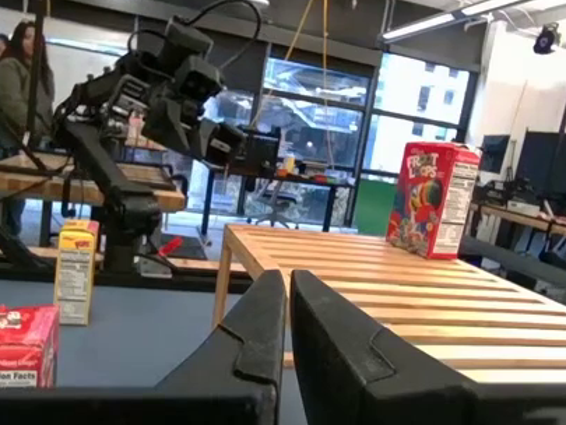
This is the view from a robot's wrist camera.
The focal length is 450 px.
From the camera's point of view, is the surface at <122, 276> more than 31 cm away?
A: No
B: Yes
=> B
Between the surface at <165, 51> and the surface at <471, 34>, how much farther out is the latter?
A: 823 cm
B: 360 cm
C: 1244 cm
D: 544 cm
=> B
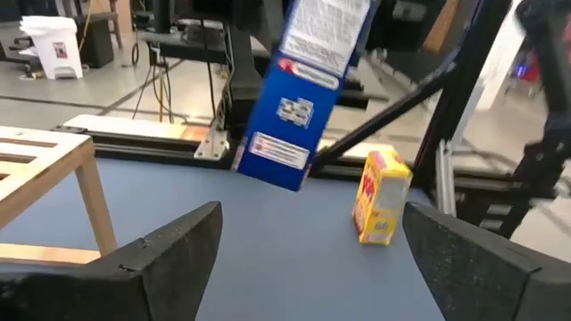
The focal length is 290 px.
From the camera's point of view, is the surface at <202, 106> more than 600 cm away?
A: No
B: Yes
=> A
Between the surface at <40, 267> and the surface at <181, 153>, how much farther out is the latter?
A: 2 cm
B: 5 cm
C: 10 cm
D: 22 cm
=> D
